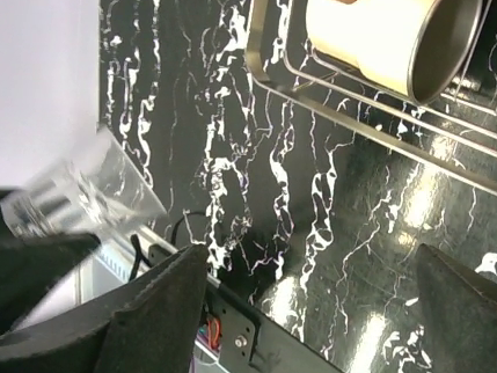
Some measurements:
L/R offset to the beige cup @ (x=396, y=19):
right 46 millimeters
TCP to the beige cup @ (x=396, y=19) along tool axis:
147 millimeters
